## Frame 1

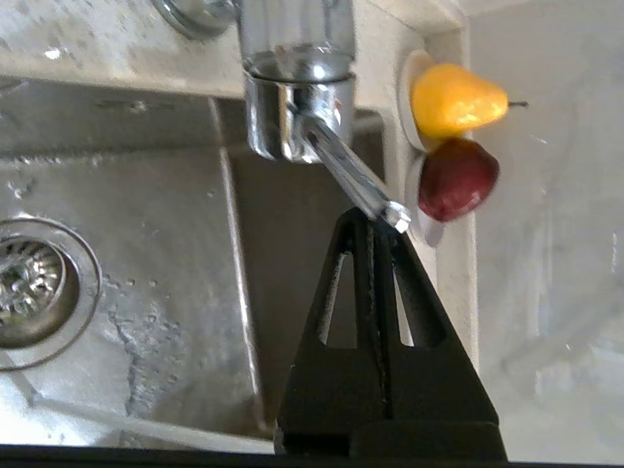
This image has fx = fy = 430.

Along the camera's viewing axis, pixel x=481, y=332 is 532 millimeters out.
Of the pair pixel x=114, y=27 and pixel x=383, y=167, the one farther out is pixel x=383, y=167.
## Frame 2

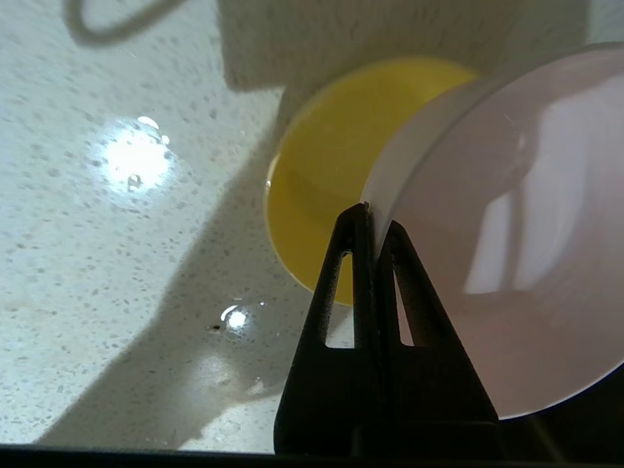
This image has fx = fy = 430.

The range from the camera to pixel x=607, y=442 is 582 millimeters.
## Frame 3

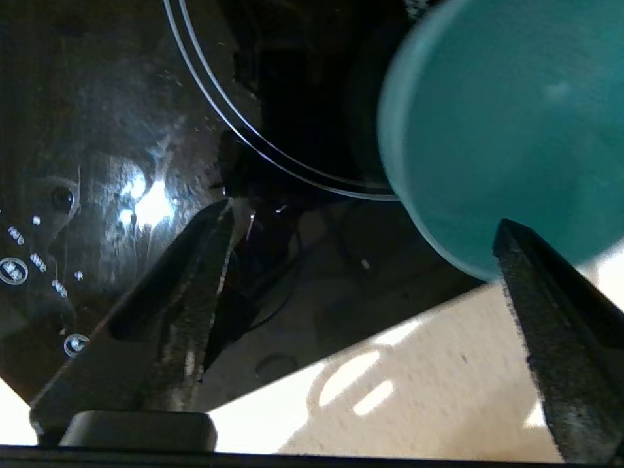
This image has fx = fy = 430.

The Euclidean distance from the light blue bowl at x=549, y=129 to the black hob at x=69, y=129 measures 202 millimeters.
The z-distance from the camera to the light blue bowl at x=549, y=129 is 178 millimeters.
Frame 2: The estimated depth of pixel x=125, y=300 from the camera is 242 millimeters.
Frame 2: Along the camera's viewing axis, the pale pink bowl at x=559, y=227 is 170 millimeters out.
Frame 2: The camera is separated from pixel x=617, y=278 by 159 millimeters.
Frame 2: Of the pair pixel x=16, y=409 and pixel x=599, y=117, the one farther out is pixel x=16, y=409.
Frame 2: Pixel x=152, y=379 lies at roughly 273 millimeters from the camera.
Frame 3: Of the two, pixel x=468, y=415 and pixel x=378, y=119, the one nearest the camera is pixel x=378, y=119.
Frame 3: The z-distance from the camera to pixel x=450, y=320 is 236 millimeters.
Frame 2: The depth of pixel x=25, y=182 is 200 millimeters.
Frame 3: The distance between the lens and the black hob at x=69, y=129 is 179 millimeters.
